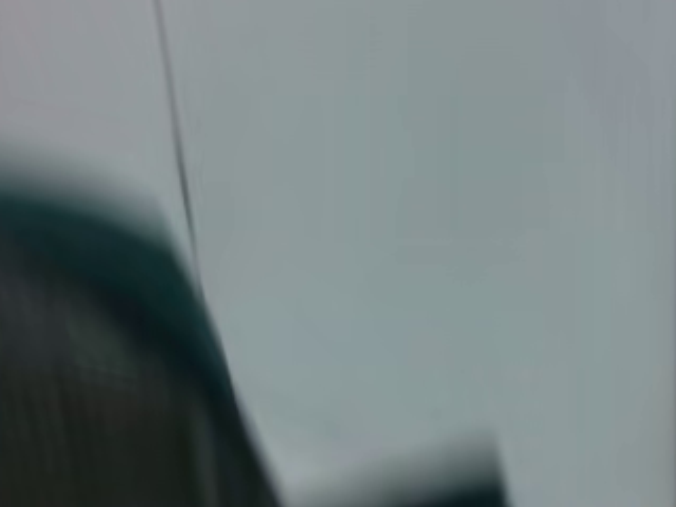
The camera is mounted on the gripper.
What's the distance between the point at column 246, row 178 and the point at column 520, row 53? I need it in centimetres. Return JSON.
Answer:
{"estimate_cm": 24.2}
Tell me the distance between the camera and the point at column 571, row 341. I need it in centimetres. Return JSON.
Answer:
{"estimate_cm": 56.0}
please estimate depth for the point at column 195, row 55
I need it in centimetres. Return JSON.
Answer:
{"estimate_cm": 73.7}
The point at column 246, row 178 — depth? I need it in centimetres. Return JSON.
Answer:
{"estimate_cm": 73.5}
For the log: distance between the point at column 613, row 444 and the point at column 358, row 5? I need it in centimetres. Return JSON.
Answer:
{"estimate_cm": 23.6}
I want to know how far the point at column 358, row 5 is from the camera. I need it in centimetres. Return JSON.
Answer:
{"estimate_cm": 61.0}
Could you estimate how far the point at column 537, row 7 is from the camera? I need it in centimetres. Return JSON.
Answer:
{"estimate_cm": 51.9}
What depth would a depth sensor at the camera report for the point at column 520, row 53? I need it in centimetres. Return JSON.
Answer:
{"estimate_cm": 53.3}
